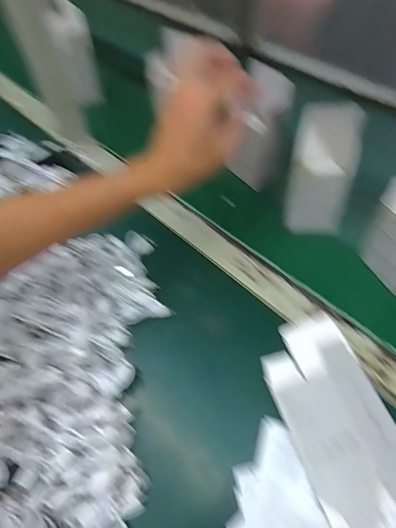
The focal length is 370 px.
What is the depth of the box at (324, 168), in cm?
46.1
